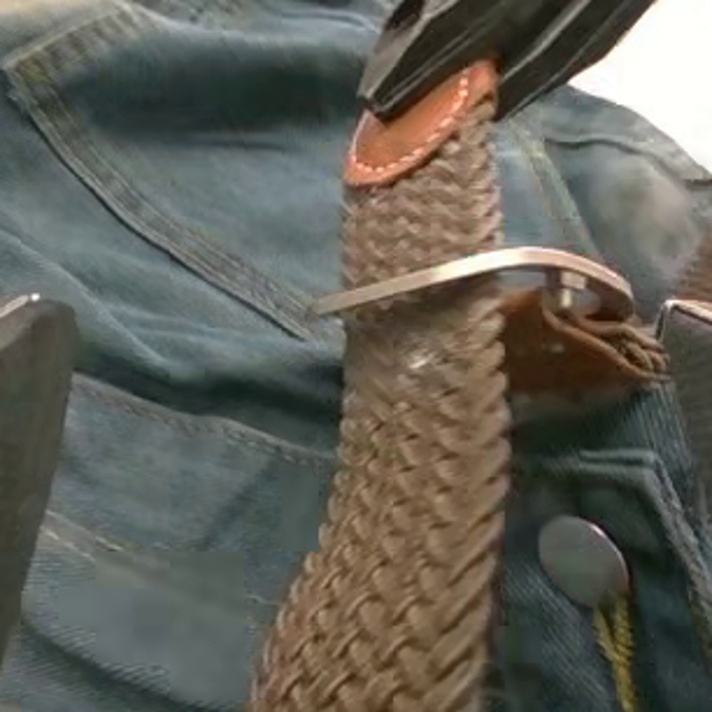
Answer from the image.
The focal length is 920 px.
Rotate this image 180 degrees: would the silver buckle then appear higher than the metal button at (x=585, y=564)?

No.

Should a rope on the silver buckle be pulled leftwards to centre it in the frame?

Yes.

